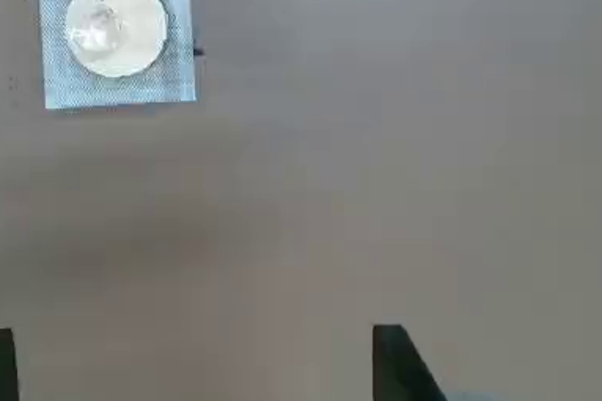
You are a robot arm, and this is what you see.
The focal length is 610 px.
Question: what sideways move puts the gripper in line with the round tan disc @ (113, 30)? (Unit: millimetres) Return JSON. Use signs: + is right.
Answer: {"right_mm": -90}

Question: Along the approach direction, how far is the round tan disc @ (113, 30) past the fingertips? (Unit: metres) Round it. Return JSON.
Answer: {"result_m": 0.35}

